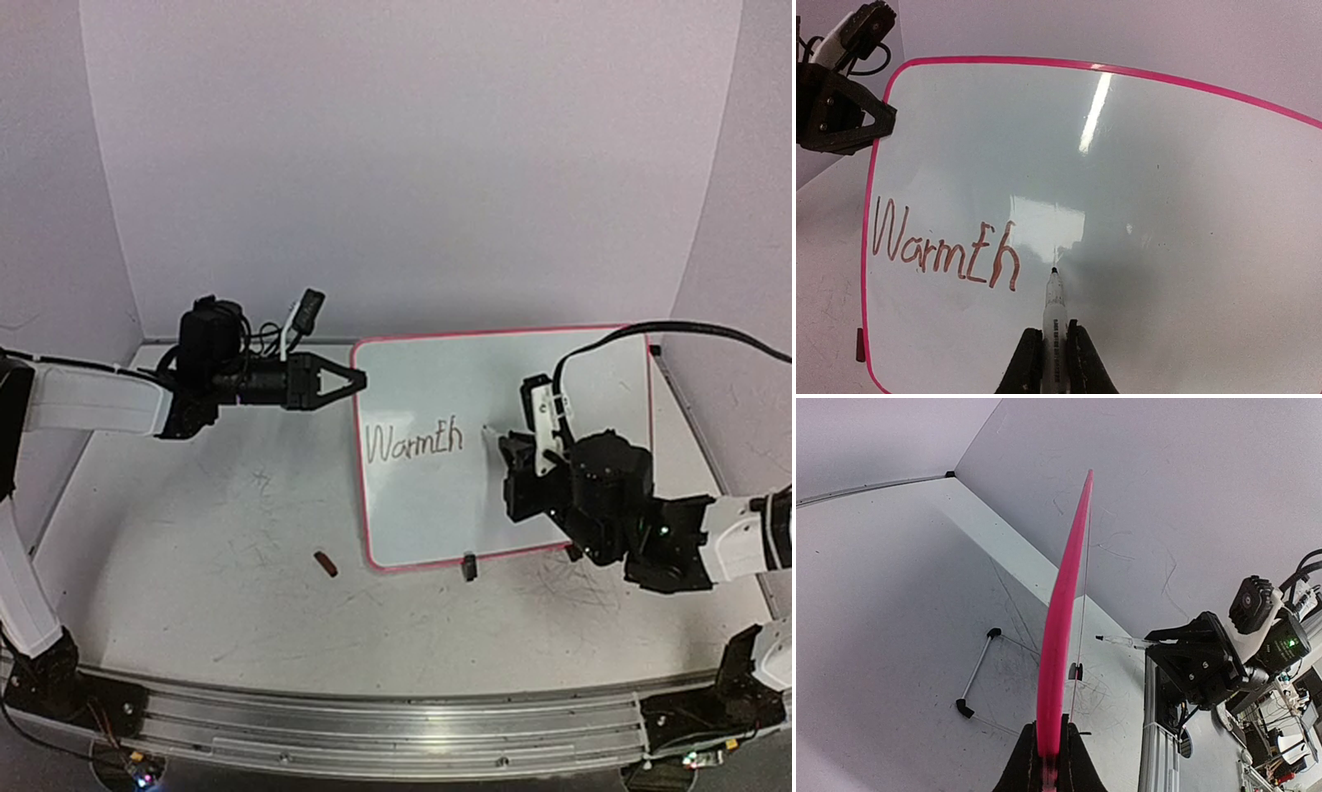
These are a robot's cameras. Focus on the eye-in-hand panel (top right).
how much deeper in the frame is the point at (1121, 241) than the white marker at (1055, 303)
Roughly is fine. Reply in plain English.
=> 2 inches, approximately.
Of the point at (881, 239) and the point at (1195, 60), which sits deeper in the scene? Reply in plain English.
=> That's the point at (1195, 60).
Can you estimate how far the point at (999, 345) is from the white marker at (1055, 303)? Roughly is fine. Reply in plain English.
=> Looks like 4 inches.
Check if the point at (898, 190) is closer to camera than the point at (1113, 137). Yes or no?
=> No
